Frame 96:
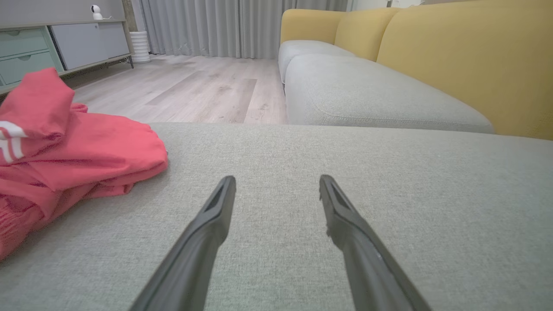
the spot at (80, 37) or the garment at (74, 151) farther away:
The spot at (80, 37)
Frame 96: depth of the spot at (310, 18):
91 in
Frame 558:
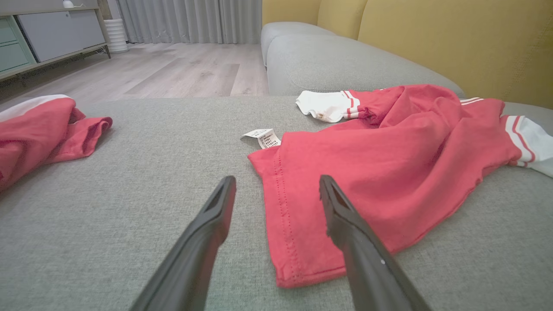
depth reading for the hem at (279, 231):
6 in
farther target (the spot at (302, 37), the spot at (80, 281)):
The spot at (302, 37)
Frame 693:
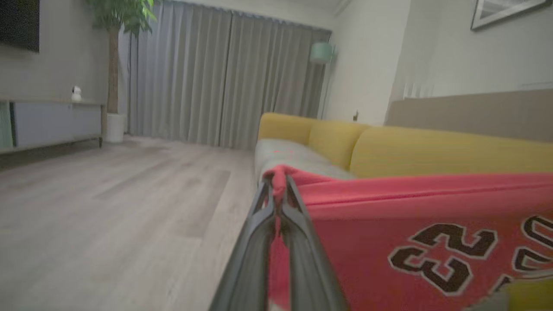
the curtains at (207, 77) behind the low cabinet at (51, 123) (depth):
64 in
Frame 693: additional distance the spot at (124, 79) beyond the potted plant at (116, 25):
30 in
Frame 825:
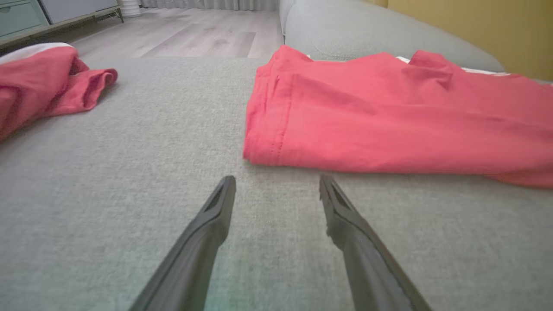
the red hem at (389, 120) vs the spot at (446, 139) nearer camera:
The spot at (446, 139)
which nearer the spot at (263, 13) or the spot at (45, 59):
The spot at (45, 59)
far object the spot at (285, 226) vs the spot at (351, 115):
The spot at (351, 115)
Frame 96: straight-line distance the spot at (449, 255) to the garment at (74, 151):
13 in
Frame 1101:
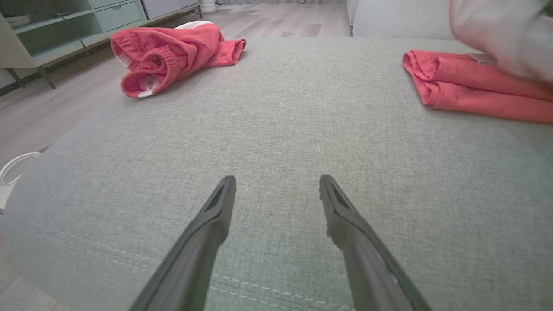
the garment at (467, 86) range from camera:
7 in
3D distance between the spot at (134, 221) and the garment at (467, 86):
12 in
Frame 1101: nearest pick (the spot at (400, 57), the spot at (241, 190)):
The spot at (241, 190)
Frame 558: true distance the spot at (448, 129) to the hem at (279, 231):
8 in
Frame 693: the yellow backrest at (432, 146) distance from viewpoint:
33 in
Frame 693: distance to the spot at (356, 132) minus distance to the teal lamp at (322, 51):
-50 in
